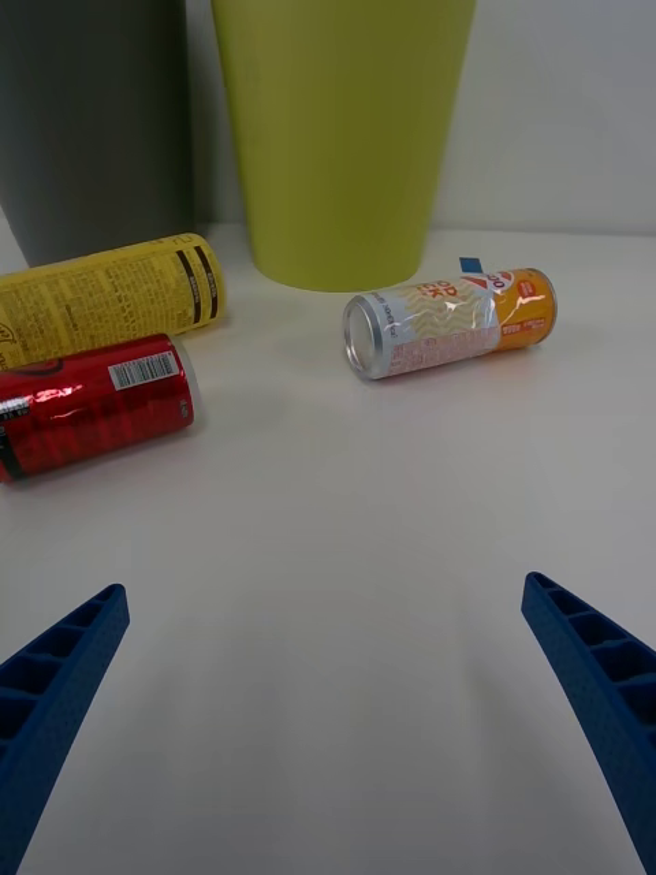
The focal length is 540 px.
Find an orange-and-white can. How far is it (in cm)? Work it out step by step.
Position in the image: (448, 321)
Endpoints: (346, 341), (557, 300)
Apparent span = √((557 - 346)² + (341 - 300)²) = 215 px
Real span ≈ 13.9 cm
Distance = focal length × real span / apparent span = 540 × 13.9 / 215 = 34.9 cm
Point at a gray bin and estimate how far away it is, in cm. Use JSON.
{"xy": [93, 125], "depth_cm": 37.7}
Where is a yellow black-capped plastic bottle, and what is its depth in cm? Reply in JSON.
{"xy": [111, 297], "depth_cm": 32.8}
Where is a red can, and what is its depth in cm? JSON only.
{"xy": [89, 406], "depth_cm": 25.4}
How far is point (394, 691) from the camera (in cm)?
18.8
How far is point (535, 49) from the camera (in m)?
0.475
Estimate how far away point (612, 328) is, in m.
0.405
